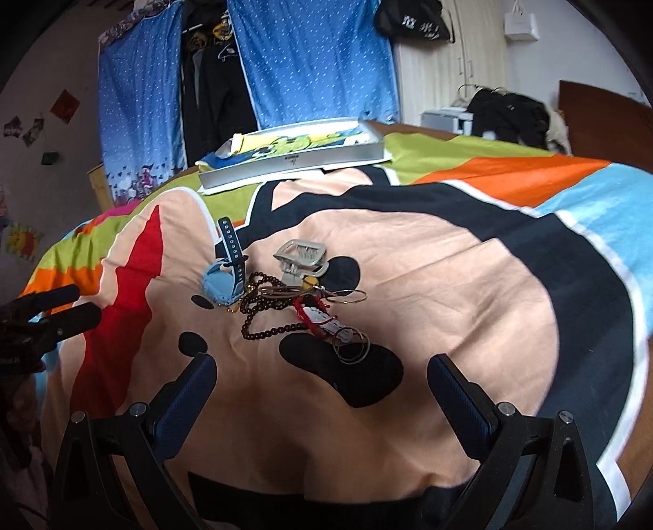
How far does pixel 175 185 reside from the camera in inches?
17.63

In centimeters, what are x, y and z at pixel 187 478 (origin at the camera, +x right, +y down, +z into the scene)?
(-8.8, 12.7, 10.8)

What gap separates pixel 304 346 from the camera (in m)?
0.188

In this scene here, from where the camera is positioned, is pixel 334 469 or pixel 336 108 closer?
pixel 334 469

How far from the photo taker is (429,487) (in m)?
0.104

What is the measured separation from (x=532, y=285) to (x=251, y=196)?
39.6 cm

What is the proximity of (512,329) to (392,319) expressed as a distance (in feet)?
0.332

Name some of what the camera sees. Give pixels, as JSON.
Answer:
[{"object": "pale wardrobe", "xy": [469, 69]}, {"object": "red cord bracelet", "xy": [305, 316]}]

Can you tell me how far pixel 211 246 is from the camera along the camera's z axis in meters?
0.362

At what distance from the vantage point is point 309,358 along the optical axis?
0.584 ft

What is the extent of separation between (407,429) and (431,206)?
276 millimetres

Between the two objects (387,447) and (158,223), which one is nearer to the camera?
(387,447)

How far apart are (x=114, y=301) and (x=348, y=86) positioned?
1112 mm

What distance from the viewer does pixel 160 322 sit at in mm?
219

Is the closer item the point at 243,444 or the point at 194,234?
the point at 243,444

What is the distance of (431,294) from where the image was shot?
21.1 centimetres

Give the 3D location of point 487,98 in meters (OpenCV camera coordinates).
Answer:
(0.625, -0.702, 0.593)

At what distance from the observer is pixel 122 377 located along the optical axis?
17.6cm
